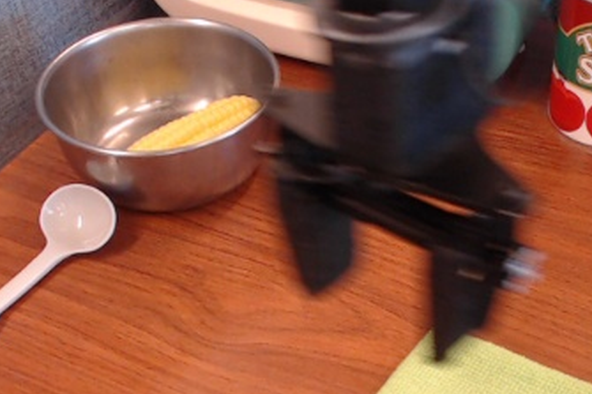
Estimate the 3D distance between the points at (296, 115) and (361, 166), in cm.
3.4
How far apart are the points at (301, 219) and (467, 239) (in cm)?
6.4
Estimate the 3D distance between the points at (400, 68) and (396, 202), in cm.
5.2
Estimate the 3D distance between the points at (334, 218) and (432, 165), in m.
0.061
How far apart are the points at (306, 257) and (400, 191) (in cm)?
4.5
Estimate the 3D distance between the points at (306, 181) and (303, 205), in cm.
0.8
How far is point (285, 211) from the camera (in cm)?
34.1
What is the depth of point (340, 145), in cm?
30.8
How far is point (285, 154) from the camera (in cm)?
33.5
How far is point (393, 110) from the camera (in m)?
0.286
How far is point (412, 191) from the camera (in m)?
0.323
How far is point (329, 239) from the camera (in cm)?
35.7
